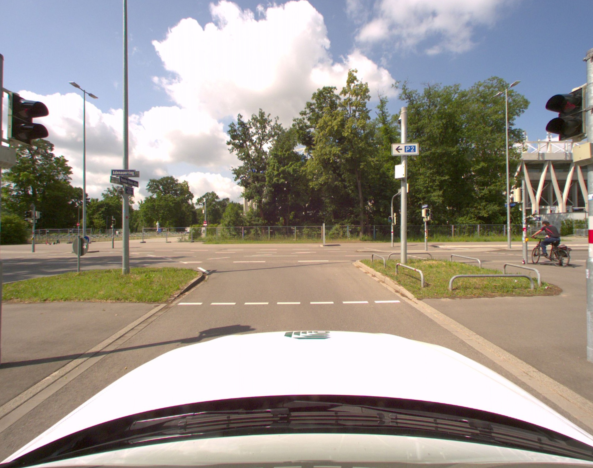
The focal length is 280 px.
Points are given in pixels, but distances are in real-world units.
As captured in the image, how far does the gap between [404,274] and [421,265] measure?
2324mm

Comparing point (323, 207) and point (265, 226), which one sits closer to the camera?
point (323, 207)

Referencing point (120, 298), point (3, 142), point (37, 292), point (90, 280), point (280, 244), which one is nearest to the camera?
point (3, 142)

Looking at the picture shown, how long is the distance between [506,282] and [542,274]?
2.76m

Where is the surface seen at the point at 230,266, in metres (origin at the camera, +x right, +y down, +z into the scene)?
(-2.68, 1.29, 11.55)

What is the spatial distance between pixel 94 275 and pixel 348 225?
32.1 m

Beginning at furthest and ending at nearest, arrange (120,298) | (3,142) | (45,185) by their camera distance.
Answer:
(45,185), (120,298), (3,142)

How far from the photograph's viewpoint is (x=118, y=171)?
8843 millimetres

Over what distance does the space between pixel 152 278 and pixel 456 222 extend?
1558 inches

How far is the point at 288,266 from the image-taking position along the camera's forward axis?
11.4 m

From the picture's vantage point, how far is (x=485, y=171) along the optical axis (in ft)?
127

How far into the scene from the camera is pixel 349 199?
38.5m

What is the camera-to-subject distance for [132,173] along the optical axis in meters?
9.13

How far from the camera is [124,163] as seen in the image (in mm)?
9061

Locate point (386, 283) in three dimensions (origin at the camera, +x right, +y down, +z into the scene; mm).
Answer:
(2444, 1314, 7448)

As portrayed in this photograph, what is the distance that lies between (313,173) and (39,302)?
117ft

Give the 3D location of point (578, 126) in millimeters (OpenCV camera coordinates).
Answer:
(3298, -1237, 3123)

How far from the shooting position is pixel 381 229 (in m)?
39.7

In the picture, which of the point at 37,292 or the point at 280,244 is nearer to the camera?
the point at 37,292

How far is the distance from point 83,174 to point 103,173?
1628 centimetres

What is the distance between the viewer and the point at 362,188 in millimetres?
37501

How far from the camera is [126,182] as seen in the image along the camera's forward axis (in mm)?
8987

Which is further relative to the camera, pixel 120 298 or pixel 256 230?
pixel 256 230
